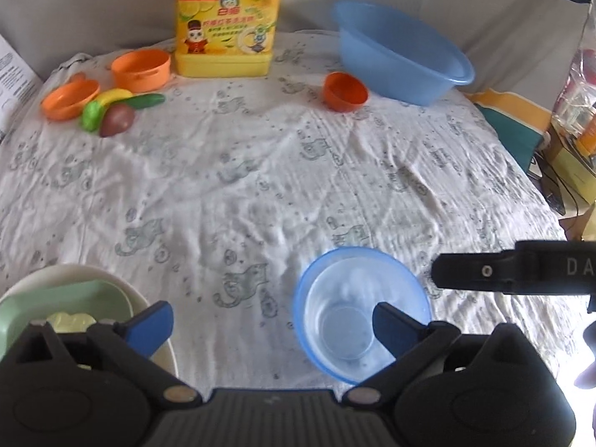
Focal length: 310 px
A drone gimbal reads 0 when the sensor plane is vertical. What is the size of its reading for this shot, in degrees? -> 52
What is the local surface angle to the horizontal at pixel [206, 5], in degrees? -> 88
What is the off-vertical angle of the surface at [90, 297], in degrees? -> 69
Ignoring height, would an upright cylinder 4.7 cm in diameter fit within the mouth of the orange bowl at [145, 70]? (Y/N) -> Y.
